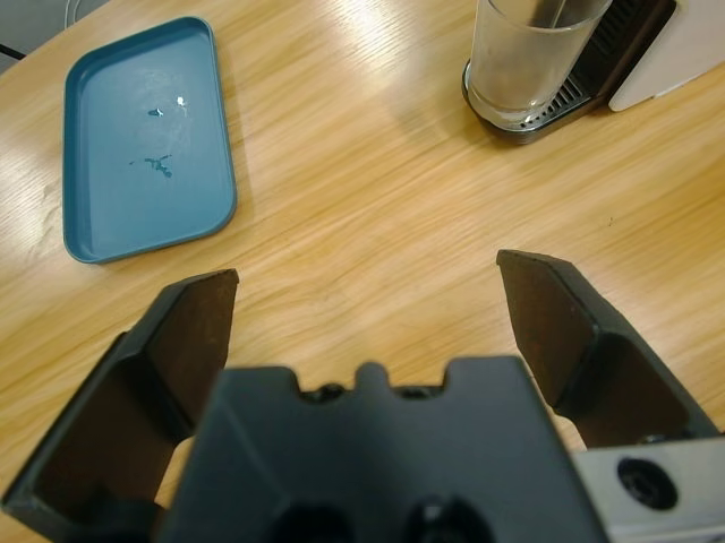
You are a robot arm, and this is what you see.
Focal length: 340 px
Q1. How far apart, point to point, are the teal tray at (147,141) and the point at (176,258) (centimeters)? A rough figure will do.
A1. Approximately 12cm.

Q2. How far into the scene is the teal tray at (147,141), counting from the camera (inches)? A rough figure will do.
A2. About 13in.

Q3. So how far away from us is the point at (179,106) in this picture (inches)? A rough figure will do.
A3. I'd estimate 13in.

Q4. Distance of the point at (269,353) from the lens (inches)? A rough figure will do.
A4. That's 11in.

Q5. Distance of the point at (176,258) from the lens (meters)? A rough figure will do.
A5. The depth is 0.30m.

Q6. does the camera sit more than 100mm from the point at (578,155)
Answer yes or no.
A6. Yes.

